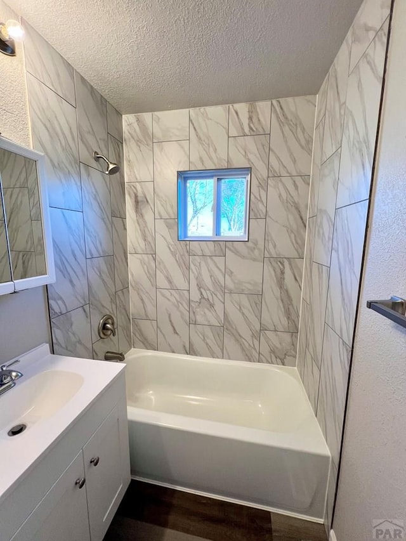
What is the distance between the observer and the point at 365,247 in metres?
0.91

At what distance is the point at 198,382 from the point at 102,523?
1.14 metres

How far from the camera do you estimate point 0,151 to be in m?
0.96

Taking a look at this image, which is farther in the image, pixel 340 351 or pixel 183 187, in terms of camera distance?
pixel 183 187

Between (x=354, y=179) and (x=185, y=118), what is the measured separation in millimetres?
1414

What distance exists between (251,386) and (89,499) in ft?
4.52

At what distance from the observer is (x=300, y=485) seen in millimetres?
1223

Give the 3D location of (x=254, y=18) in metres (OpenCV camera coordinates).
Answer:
(0.24, -1.18, 1.07)

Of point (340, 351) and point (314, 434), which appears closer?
point (340, 351)

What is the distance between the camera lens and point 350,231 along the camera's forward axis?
1033 millimetres

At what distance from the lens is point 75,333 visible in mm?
1479

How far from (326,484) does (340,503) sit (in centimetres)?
16

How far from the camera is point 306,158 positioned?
67.5 inches

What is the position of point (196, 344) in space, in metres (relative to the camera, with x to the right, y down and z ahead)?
(-0.06, 0.68, 2.11)

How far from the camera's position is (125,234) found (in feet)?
6.75

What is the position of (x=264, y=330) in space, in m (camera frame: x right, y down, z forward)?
(0.53, 0.51, 1.96)

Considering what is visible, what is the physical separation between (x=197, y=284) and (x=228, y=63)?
4.96 feet

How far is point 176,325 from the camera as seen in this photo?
2.12 metres

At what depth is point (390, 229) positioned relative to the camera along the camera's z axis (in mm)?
748

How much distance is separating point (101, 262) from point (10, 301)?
703mm

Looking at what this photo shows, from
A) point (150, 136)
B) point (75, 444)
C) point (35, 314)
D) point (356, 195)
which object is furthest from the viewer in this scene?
point (150, 136)

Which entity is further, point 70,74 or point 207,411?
point 207,411

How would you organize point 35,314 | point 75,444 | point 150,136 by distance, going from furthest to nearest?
1. point 150,136
2. point 35,314
3. point 75,444
